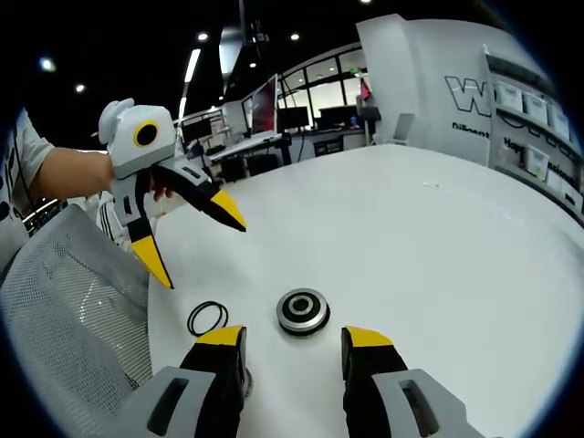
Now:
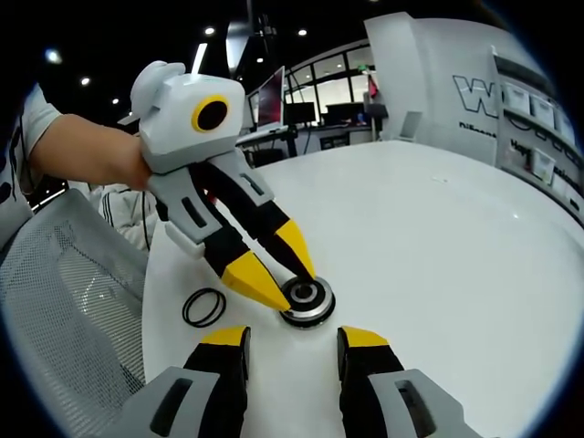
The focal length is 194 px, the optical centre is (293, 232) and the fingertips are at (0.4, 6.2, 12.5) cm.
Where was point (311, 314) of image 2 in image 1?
[308, 325]
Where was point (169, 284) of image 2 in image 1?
[172, 296]
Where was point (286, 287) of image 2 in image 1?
[283, 300]
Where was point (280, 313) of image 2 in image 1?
[279, 324]
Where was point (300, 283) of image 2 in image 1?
[297, 296]
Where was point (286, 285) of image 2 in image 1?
[284, 298]
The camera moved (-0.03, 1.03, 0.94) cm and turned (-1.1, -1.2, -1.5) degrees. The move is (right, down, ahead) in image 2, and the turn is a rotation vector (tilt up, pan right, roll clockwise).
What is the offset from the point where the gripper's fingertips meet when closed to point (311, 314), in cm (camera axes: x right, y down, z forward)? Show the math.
In image 1: (308, 325)
Lens distortion: small
Without the rotation = (308, 325) rotated by (1.1, 1.2, 1.5) degrees = (310, 321)
Disparity in y = 321 - 314 = 7 px, too small to triangulate
Depth by eye ≈ 12.1 cm
Right of the camera ≈ 1.2 cm
Down from the camera ≈ 5.5 cm
From the fingertips = (right, down, depth) - fingertips = (1.2, 5.5, 12.1) - (0.4, 6.2, 12.5) = (0.8, -0.7, -0.4) cm
Would closing now pinch that exact spot? yes
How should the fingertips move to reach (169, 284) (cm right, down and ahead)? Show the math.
In image 1: (172, 296)
Lens distortion: too large to triangulate
Depth by eye ≈ 19.2 cm
Right of the camera ≈ -15.0 cm
Down from the camera ≈ 6.2 cm
From the fingertips = (right, down, depth) - fingertips = (-15.0, 6.2, 19.2) - (0.4, 6.2, 12.5) = (-15.4, 0.0, 6.7) cm
Would closing now pinch that exact spot? no
